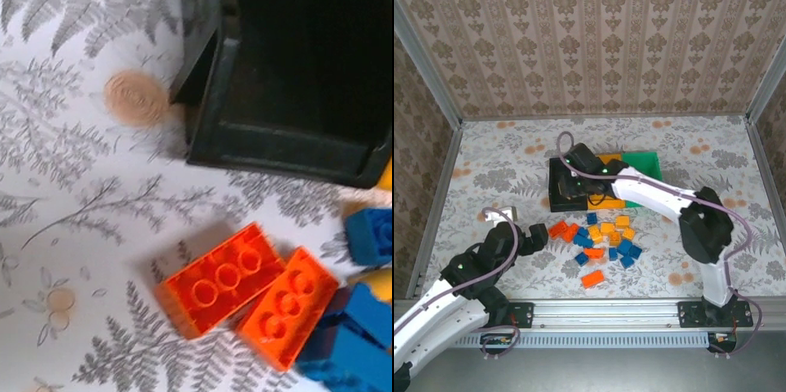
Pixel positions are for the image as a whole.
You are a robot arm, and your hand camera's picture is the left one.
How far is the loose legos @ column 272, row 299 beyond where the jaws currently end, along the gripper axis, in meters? Looks like 0.137 m.
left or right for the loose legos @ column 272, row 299 For the loose legos @ column 272, row 299, it's right.
